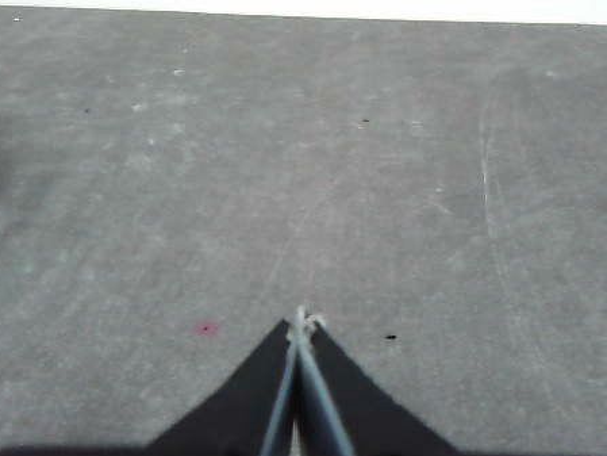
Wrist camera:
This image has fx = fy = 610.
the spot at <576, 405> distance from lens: 26 cm
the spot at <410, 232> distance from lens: 36 cm
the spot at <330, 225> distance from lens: 37 cm
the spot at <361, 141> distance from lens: 46 cm
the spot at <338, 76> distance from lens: 57 cm
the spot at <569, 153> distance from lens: 45 cm
